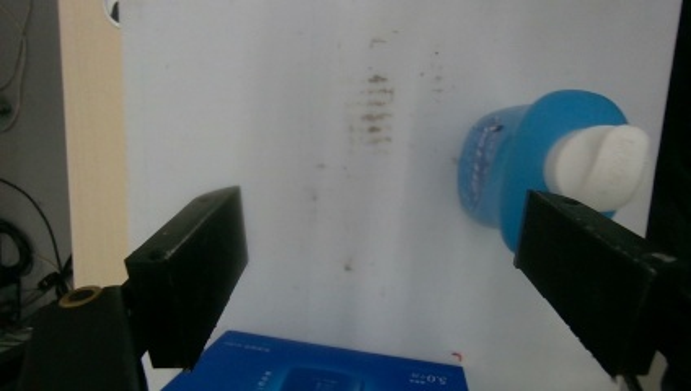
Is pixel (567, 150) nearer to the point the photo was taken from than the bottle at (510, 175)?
Yes.
